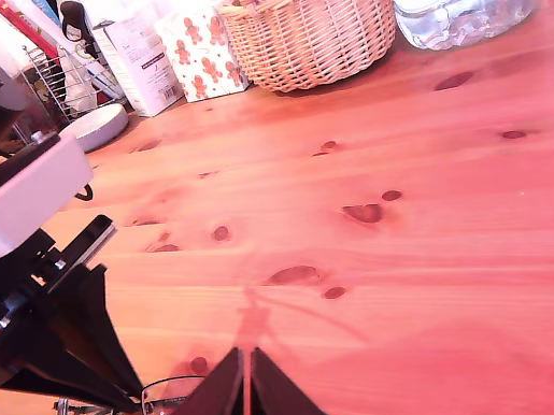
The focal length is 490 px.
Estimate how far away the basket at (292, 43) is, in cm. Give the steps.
Actual size ≈ 20.1 cm
Edges: (232, 46), (391, 46)
Size in pixels = 391 - 232 = 159 px
Distance = focal length × actual size / size in pixels = 490 × 20.1 / 159 = 61.9 cm
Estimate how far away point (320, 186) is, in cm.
44.4
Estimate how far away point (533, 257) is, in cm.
28.8
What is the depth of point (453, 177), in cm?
37.7
